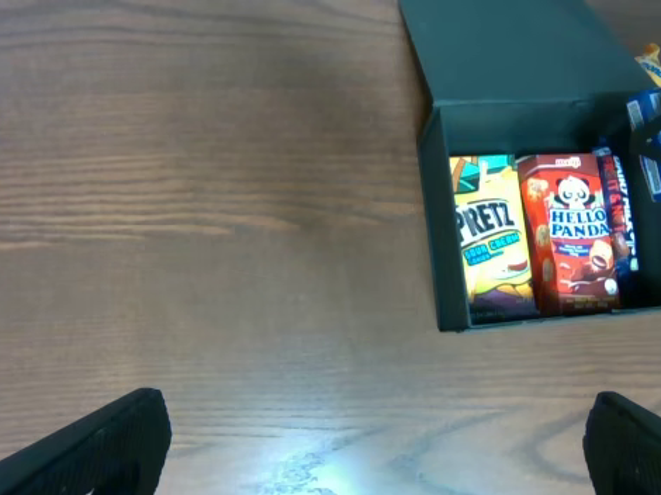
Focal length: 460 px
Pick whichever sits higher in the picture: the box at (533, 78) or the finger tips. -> the box at (533, 78)
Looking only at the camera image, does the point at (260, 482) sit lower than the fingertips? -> yes
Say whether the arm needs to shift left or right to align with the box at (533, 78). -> right
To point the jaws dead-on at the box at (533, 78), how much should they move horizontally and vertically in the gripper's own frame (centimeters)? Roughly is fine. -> right by 14 and up by 4
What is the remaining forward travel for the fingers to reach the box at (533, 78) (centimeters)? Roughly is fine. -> 35
